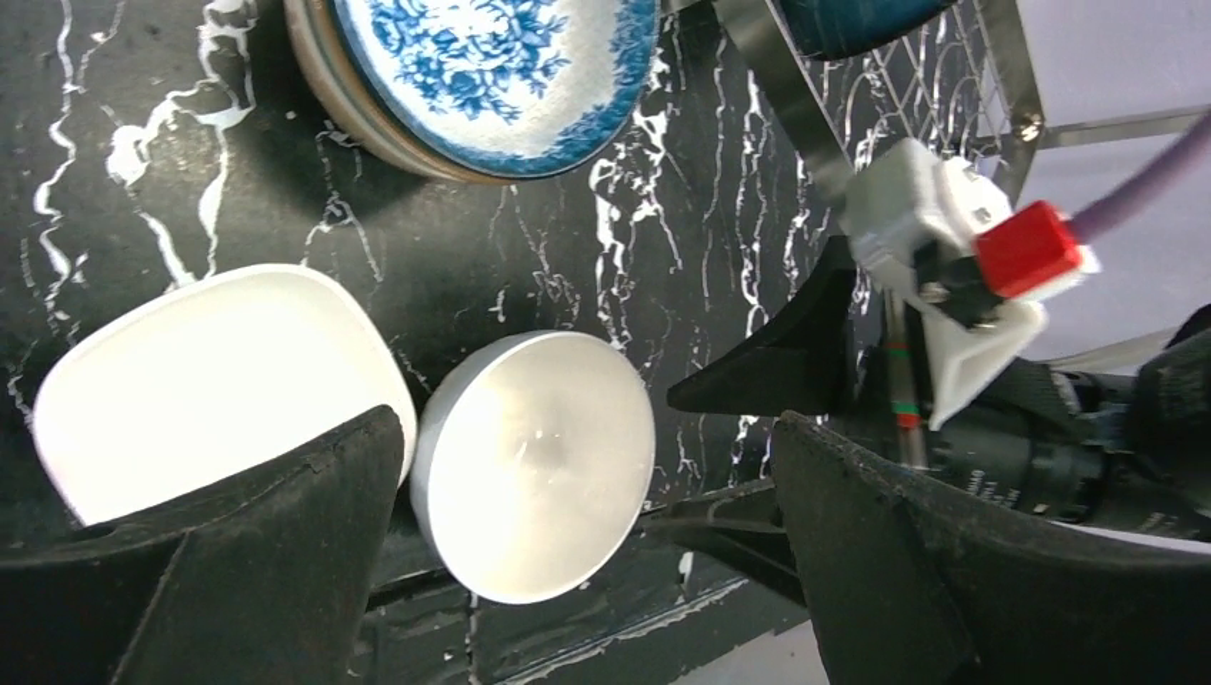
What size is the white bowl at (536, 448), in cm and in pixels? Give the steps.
Actual size ≈ 11.5 cm
Opposite edges: (510, 602), (555, 331)
Apparent size = √((555 − 510)² + (602 − 331)²) = 275 px
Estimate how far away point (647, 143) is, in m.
0.367
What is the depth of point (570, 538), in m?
0.285
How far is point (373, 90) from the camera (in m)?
0.179
